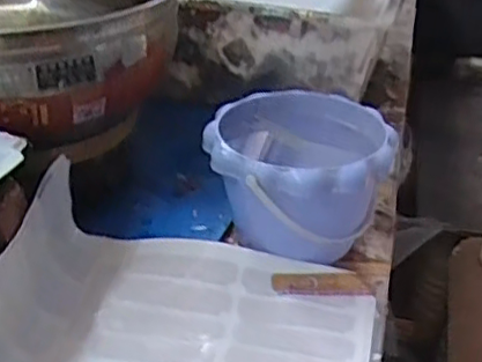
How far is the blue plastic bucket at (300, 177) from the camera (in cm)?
60.6
